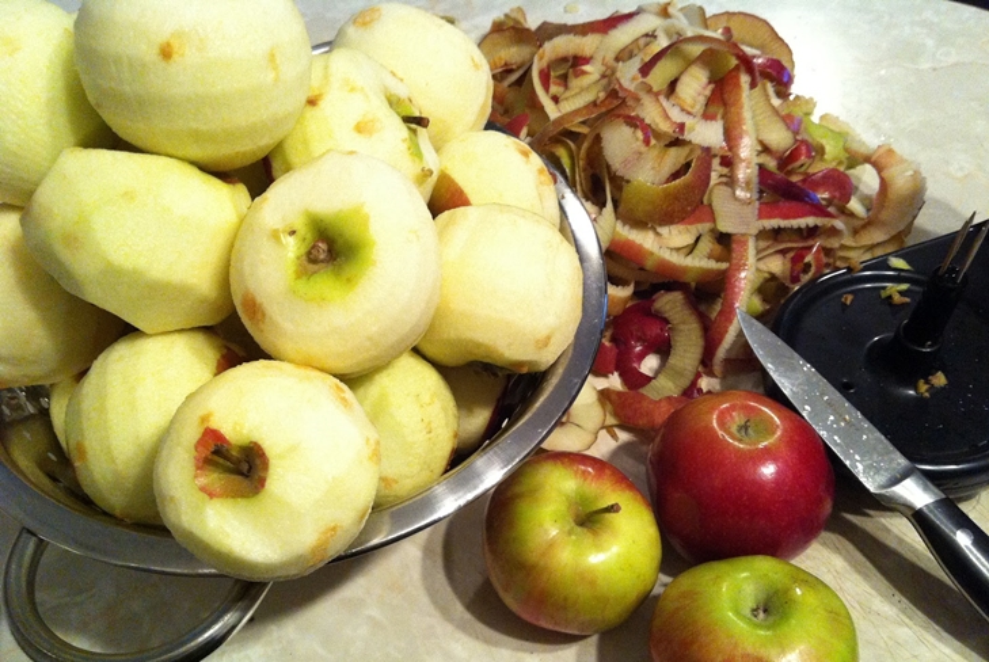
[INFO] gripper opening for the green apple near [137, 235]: 2.4 in.
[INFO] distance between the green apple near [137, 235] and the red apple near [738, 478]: 9.1 in.
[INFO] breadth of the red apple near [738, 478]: 2.8 in.
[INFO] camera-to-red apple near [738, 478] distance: 15.5 in.
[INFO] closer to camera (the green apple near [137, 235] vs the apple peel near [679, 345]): The green apple.
